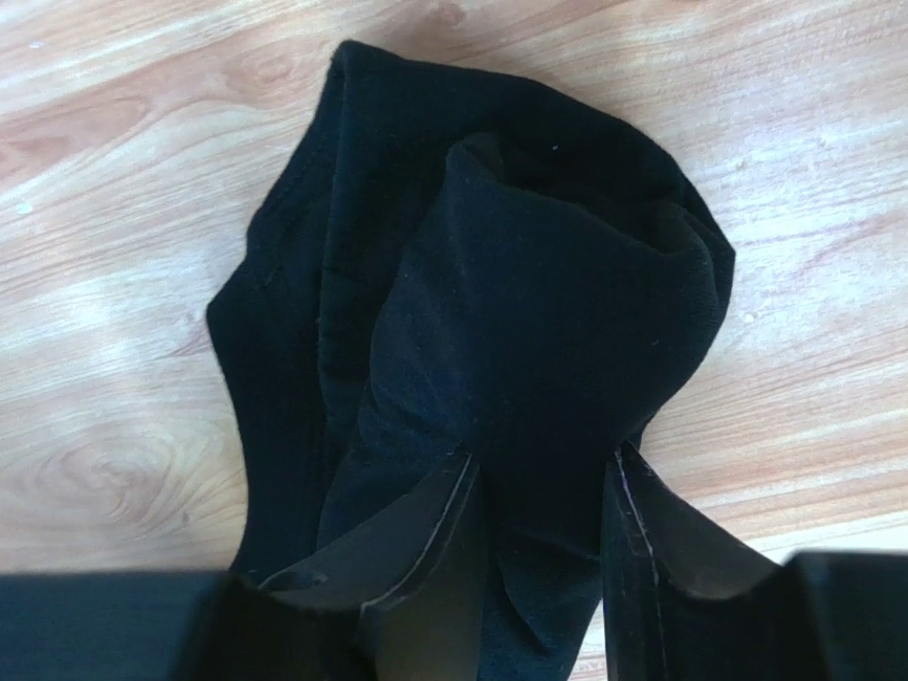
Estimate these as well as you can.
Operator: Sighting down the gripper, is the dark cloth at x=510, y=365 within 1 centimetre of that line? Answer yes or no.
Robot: No.
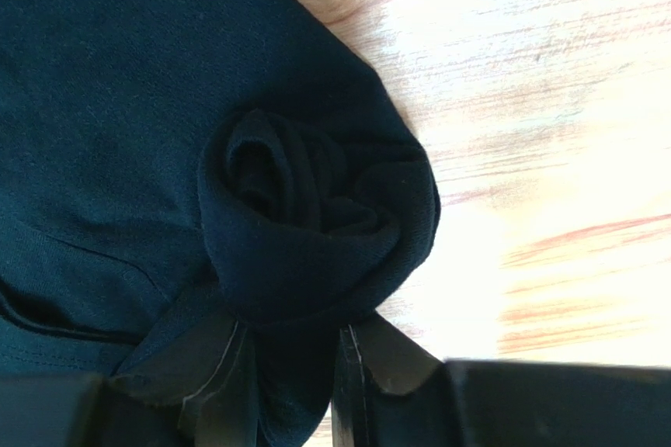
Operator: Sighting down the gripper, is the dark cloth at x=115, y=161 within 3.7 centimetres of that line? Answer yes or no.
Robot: No.
